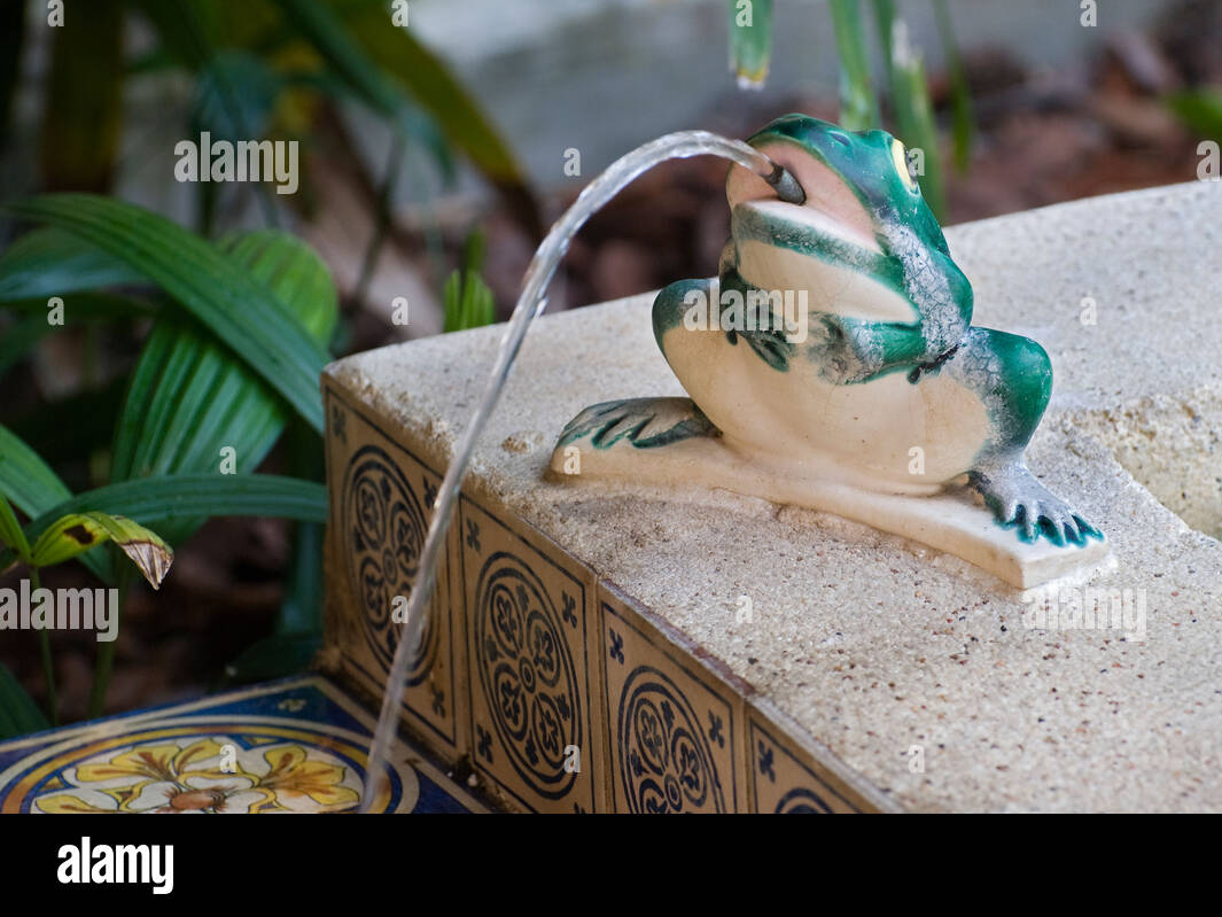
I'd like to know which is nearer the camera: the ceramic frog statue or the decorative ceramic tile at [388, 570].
The ceramic frog statue

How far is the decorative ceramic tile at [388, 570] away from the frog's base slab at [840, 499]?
0.28 metres

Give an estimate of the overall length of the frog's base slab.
0.25 metres

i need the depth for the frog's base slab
1.39 metres

